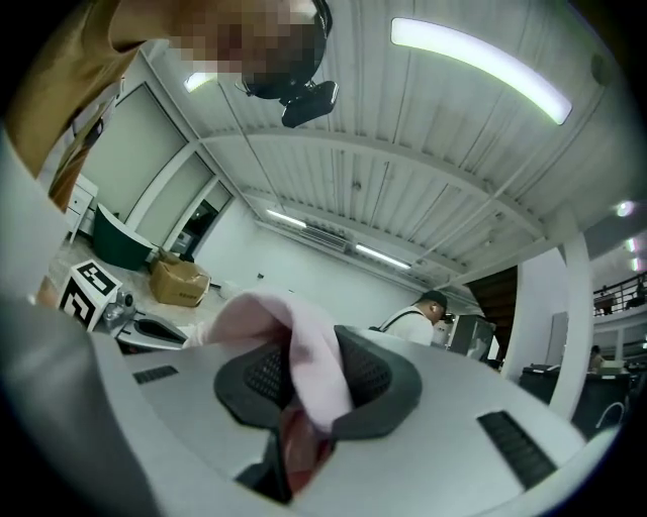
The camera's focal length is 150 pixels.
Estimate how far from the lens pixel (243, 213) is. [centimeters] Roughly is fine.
Somewhere near 421cm.
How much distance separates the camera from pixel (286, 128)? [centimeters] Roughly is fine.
160cm.
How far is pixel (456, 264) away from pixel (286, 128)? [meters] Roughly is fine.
The distance is about 3.58m.
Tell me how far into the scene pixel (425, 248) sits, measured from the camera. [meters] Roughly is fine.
About 2.54m from the camera.
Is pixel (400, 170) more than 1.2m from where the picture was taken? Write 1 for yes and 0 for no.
1
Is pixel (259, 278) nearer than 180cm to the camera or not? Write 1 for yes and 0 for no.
0
